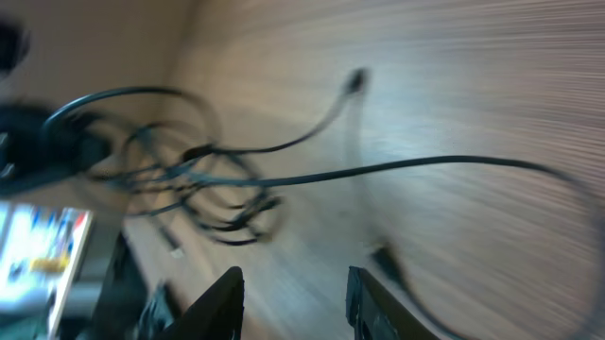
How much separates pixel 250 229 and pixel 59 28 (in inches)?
25.75

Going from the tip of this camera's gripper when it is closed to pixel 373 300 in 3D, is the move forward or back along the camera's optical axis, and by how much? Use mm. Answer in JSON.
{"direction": "back", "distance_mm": 25}

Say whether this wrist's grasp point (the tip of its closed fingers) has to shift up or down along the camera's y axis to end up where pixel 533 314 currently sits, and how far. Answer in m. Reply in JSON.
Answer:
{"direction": "down", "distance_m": 0.055}

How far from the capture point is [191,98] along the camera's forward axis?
26.73 inches

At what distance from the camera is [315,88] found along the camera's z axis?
38.4 cm

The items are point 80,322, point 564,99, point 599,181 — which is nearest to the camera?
point 599,181

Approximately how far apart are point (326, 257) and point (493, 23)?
0.835ft

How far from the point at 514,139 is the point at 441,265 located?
106 mm

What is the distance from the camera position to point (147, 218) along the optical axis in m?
0.72

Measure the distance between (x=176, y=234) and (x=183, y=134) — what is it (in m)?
0.22

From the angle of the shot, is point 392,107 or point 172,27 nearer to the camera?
point 392,107

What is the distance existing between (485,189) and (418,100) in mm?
99

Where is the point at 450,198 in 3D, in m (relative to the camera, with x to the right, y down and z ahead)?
(0.118, 0.023, 0.239)

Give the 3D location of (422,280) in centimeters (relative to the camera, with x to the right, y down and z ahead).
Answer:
(9.7, 8.8, 24.2)

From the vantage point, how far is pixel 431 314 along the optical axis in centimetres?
23.1

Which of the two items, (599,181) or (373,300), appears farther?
(599,181)

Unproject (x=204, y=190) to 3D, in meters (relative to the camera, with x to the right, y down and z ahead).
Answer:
(-0.167, 0.037, 0.541)

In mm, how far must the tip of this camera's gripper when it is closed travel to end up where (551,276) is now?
183

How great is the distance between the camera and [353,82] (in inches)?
13.41

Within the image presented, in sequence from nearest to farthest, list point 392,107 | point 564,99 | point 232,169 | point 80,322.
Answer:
point 564,99 < point 392,107 < point 232,169 < point 80,322

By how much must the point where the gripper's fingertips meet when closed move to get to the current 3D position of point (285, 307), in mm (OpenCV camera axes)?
(-16, 120, 248)

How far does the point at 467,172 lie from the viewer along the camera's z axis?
23.5 centimetres

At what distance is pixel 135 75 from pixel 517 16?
815mm

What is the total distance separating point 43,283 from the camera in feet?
6.65

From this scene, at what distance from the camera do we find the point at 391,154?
28.5 cm

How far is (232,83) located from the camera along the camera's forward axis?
55.2cm

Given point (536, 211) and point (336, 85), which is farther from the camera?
point (336, 85)
